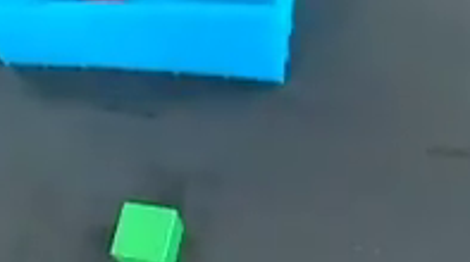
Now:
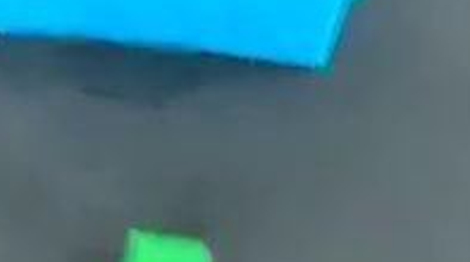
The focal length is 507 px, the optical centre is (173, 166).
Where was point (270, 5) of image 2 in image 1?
[231, 37]
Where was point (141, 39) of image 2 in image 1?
[147, 69]
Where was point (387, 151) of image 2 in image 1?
[338, 147]
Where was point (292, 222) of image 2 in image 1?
[254, 203]
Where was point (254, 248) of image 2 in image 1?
[223, 223]
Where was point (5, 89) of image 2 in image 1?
[47, 110]
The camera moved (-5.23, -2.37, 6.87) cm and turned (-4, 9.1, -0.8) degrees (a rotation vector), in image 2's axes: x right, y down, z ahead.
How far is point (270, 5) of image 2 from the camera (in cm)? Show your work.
Match in image 1: (231, 37)
Lens distortion: too large to triangulate
Estimated depth ≈ 20.8 cm
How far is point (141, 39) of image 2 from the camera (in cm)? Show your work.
Match in image 1: (147, 69)
Lens distortion: small
Without the rotation = (147, 69) rotated by (4, -9.1, 0.8) degrees = (65, 28)
Shift in x = 65 − 141 = -76 px
Pixels from centre = 65 − 173 = -108 px
Depth = (focal length × move right − pixels from centre × move ahead) ÷ shift = (507 × (-5.23) − (-108) × 6.87) ÷ (-76) = (-2651.61 − (-741.96)) ÷ (-76) = -1909.65 ÷ (-76) = 25.1 cm
